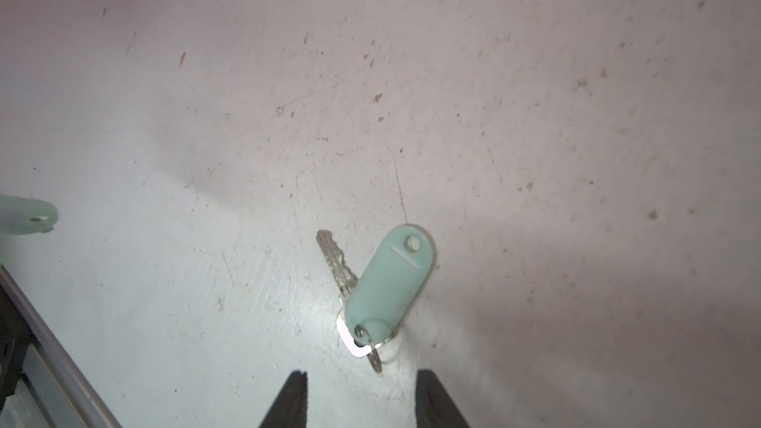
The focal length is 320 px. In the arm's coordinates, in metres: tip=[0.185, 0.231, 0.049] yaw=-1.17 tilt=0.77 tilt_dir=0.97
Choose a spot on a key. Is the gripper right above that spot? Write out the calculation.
Key: pixel (337, 265)
Spot straight below the gripper: (398, 354)
Gap right in the picture ≈ -0.028 m
Gap up in the picture ≈ 0.032 m
Picture right, in the arm's axes = (cos(yaw), sin(yaw)) = (cos(-1.17), sin(-1.17)) = (0.390, -0.921)
Picture up, in the arm's axes = (-sin(yaw), cos(yaw)) = (0.921, 0.390)
Move = gap right · picture right + gap up · picture up = -0.028 · (0.390, -0.921) + 0.032 · (0.921, 0.390) = (0.019, 0.038) m
New position = tip + move = (0.185, 0.231) + (0.019, 0.038) = (0.204, 0.269) m
Length of the move = √(0.019² + 0.038²) = 0.042 m
Lined up (within 0.02 m)? 0.042 ≥ 0.02, so no
